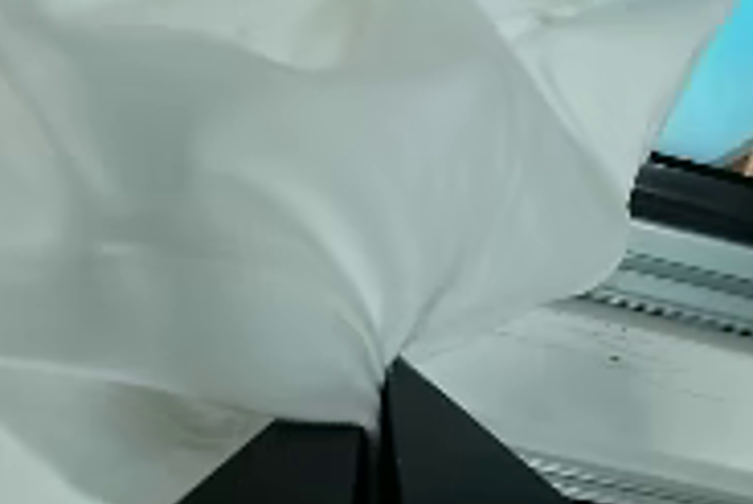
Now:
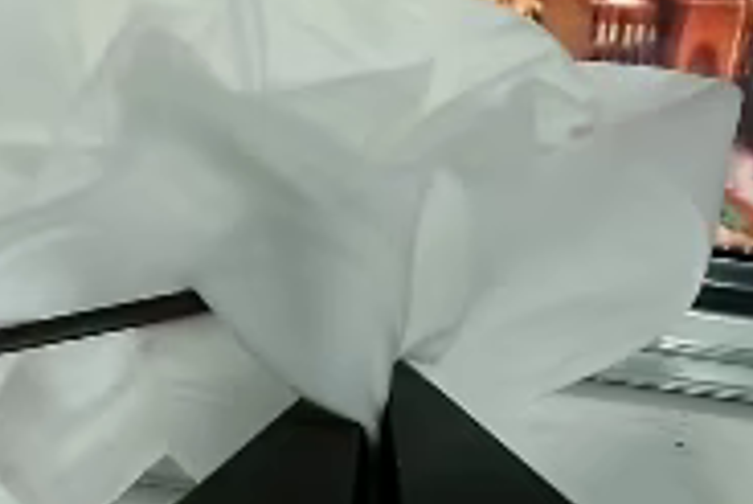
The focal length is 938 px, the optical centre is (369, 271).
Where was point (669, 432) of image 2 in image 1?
[606, 345]
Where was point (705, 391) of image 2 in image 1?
[650, 307]
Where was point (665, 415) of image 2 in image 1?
[603, 328]
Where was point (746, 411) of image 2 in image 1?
[688, 331]
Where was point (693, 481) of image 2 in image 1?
[621, 396]
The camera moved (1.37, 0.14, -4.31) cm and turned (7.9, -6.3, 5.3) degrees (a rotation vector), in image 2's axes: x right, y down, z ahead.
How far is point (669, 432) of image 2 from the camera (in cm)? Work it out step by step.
In image 1: (606, 345)
Lens distortion: small
Without the rotation = (606, 345) rotated by (-7.9, 6.3, -5.3) degrees = (738, 454)
Disparity in x = 738 - 669 = 69 px
Pixels from centre = 738 - 369 = 369 px
Depth = (focal length × move right - pixels from centre × move ahead) / disparity = (938 × 1.37 - 369 × (-4.31)) / 69 = (1285.06 - (-1590.39)) / 69 = 2875.45 / 69 = 41.7 cm
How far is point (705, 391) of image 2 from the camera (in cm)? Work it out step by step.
In image 1: (650, 307)
Lens distortion: small
Without the rotation = (650, 307) rotated by (-7.9, 6.3, -5.3) degrees = (780, 409)
Disparity in x = 780 - 705 = 75 px
Pixels from centre = 780 - 369 = 411 px
Depth = (focal length × move right - pixels from centre × move ahead) / disparity = (938 × 1.37 - 411 × (-4.31)) / 75 = (1285.06 - (-1771.41)) / 75 = 3056.47 / 75 = 40.8 cm
